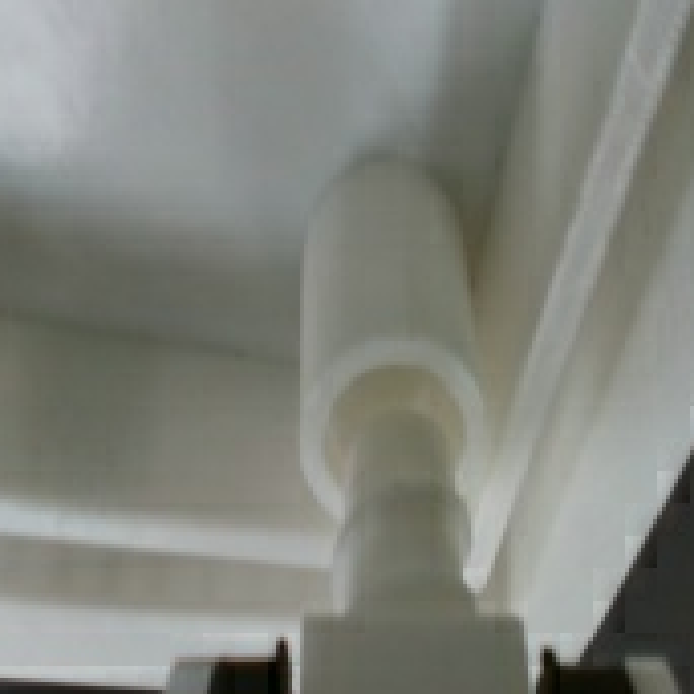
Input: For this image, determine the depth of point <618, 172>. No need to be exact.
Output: Approx. 4 in.
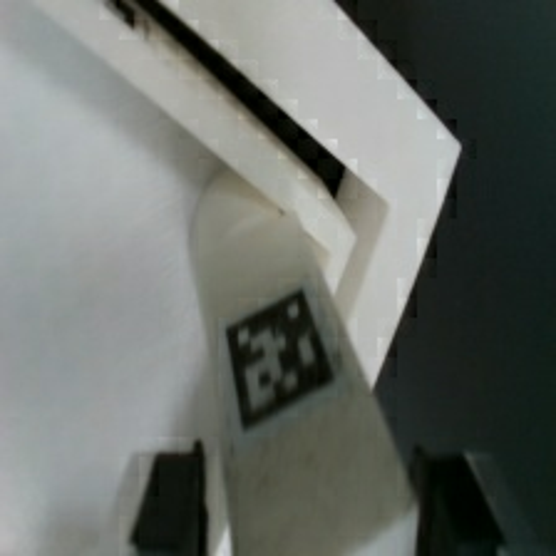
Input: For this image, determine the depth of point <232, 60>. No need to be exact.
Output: Approx. 4 in.
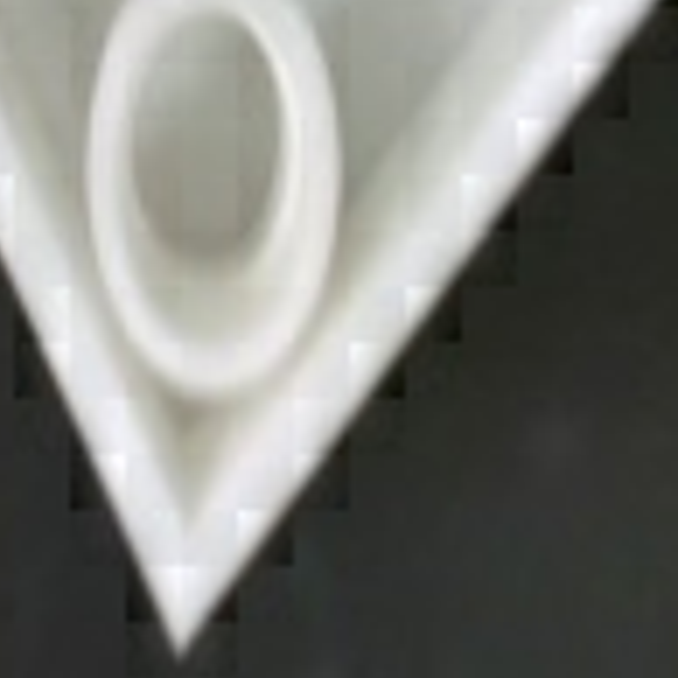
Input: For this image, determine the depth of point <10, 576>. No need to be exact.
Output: Approx. 7 in.
